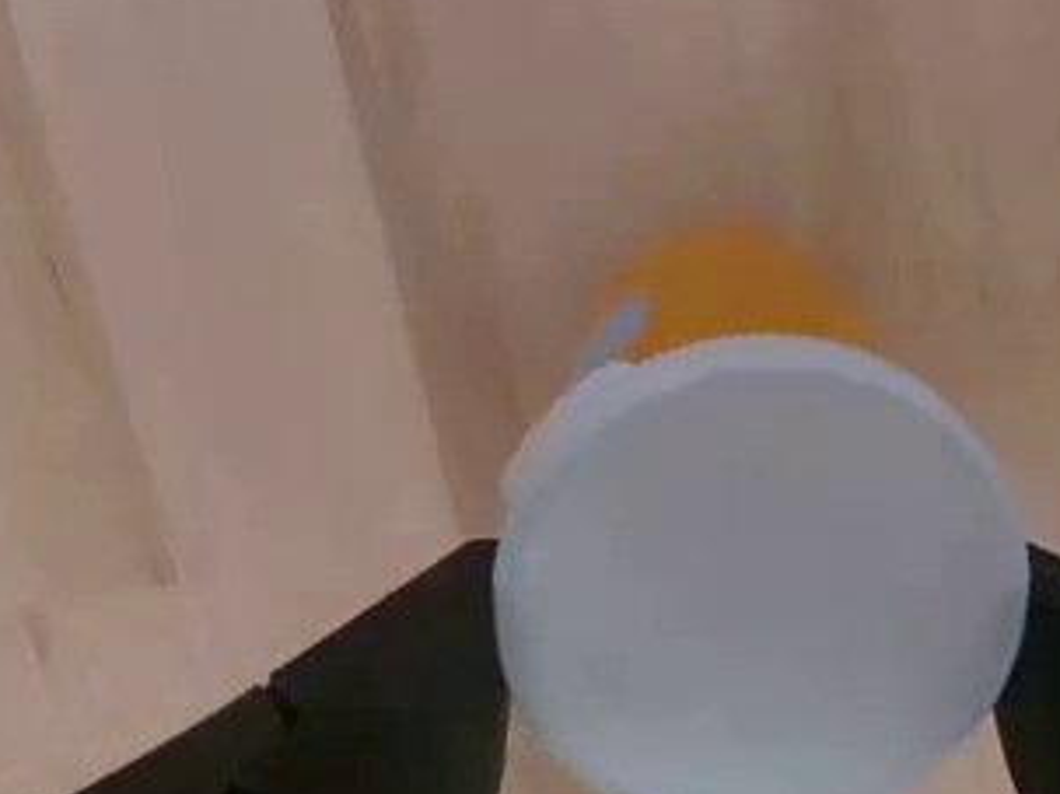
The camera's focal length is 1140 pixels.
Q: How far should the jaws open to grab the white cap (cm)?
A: 4.3cm
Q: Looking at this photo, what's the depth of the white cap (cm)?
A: 9.3cm
